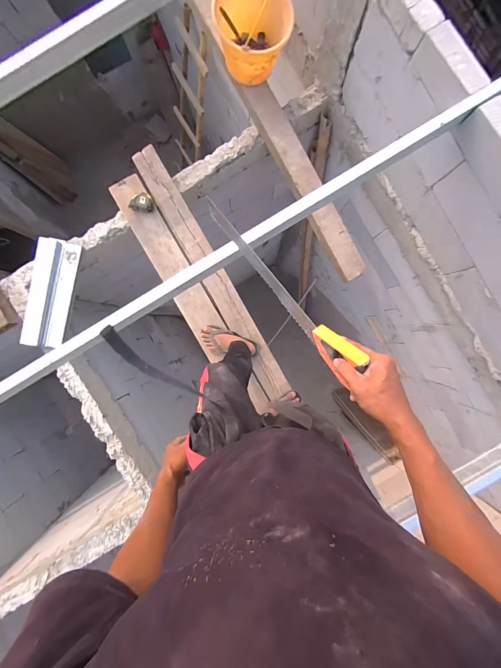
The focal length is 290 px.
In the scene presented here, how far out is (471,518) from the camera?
34.1cm

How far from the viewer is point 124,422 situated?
149.9 centimetres

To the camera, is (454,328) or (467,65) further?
(454,328)

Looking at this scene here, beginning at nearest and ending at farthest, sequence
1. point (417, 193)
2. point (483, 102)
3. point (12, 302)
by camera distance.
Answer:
1. point (483, 102)
2. point (417, 193)
3. point (12, 302)

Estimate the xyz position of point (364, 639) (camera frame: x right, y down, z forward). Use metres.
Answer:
(0.057, 0.155, 0.145)

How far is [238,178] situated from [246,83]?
15.32 inches

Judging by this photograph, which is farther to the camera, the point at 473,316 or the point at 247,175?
the point at 247,175

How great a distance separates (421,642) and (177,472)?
0.510 meters

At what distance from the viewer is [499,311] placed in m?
1.230

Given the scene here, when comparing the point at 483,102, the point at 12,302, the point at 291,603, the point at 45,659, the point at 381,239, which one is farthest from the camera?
the point at 381,239

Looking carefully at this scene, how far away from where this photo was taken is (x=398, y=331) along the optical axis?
2.231 m

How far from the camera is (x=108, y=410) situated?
1469 mm

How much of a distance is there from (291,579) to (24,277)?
180.2cm

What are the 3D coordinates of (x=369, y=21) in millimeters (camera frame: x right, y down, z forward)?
(420, -1102, 1059)

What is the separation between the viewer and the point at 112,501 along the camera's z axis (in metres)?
1.941

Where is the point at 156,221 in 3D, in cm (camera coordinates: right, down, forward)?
(-43.7, -51.8, 138.1)

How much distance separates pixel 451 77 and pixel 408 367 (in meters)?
1.987

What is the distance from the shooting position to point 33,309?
4.669ft

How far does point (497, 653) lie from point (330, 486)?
0.171 meters

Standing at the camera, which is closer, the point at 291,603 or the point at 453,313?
the point at 291,603

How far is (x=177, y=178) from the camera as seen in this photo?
4.840 feet

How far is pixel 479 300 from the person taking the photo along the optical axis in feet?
4.274

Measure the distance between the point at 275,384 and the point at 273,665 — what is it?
4.074 feet
